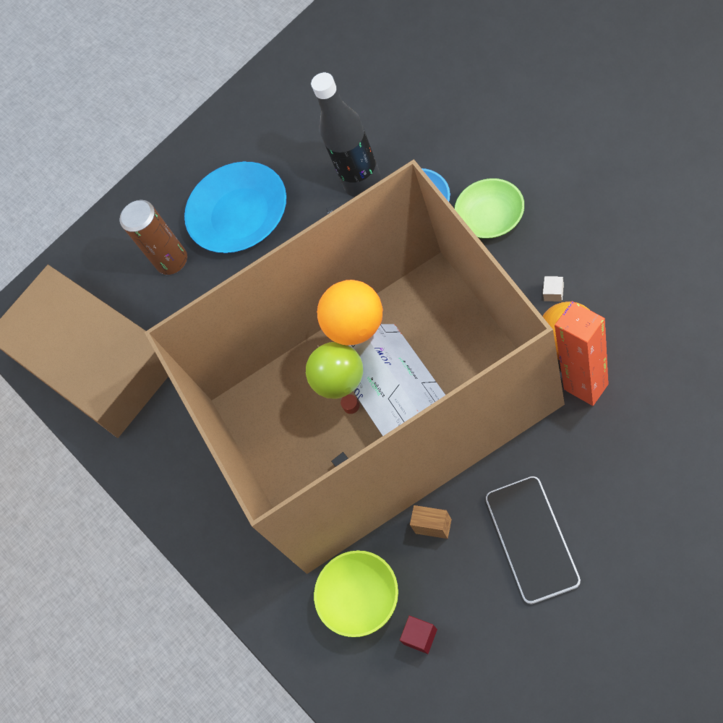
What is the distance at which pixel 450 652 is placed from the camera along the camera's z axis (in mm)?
1257

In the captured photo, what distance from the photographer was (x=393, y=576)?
1.279m

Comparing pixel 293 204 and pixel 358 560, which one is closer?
pixel 358 560

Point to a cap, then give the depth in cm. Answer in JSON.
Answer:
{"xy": [350, 404], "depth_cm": 140.7}

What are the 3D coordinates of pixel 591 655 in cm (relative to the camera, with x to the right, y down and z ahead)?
(26.9, 34.4, 121.8)

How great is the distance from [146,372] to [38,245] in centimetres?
147.9

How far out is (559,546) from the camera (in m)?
1.271

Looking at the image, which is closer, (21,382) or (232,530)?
(232,530)

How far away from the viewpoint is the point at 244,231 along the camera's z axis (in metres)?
1.589

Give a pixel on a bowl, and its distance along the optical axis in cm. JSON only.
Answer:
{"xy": [490, 207], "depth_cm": 150.4}

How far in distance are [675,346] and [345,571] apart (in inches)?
20.34

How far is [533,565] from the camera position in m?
1.270

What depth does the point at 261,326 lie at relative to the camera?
4.600 feet

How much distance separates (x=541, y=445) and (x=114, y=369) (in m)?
0.601

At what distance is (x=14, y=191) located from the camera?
289.7 centimetres

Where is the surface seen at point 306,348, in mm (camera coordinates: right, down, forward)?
(-79, -19, 1478)

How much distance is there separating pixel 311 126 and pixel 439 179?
0.255 m

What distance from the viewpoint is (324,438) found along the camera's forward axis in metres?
1.412
